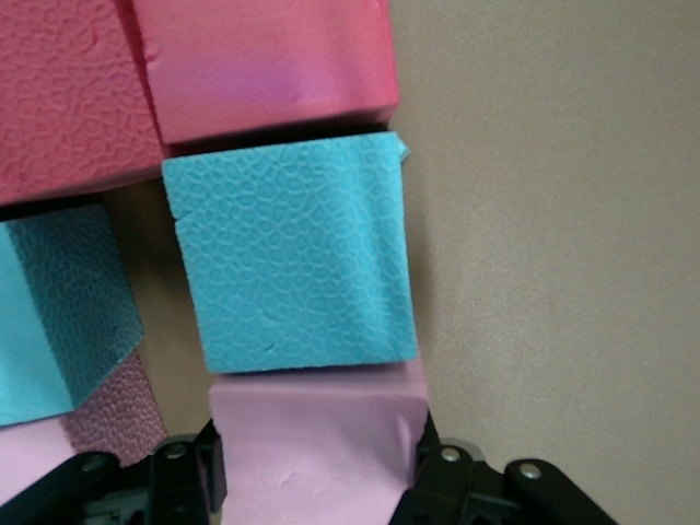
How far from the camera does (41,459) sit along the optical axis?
5.02 inches

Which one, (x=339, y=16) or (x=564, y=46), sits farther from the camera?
(x=564, y=46)

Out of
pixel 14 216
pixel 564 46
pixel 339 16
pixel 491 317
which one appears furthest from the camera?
pixel 491 317

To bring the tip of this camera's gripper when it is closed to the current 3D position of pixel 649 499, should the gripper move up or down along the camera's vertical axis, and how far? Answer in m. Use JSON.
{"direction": "down", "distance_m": 0.041}

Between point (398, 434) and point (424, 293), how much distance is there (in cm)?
6.5

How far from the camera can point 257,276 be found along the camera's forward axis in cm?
10.9

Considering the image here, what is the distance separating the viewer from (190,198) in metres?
0.105

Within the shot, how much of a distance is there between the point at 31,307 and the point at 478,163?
150mm

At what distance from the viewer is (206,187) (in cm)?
10.4

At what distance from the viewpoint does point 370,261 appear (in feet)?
0.347

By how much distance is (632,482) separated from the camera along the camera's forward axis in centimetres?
18.6

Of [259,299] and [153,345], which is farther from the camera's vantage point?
[153,345]

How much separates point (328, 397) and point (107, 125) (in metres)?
0.090

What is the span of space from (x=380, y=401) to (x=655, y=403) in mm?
134

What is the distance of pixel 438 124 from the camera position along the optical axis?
0.154 metres

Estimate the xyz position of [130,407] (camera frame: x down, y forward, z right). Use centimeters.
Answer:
(5.6, 16.7, -8.8)

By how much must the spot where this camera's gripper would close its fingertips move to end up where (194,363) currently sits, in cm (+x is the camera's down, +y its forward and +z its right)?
(-2.0, 2.0, -5.9)

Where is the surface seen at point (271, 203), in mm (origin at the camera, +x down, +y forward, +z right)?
(-16, 104, -20)

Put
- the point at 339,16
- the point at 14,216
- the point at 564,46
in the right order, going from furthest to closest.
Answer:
the point at 564,46 > the point at 14,216 > the point at 339,16

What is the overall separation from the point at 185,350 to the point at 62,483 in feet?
0.280

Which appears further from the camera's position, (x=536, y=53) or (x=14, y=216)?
(x=536, y=53)

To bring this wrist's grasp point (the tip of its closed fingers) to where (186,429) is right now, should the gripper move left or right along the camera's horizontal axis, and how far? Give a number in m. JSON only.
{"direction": "left", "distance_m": 0.066}

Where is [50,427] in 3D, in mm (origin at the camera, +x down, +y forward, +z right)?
(48, 126, -91)

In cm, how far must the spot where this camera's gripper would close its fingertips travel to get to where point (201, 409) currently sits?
6.3

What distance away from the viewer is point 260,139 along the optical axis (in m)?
0.108

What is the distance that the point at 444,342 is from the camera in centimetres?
17.5

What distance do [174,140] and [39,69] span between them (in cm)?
3.5
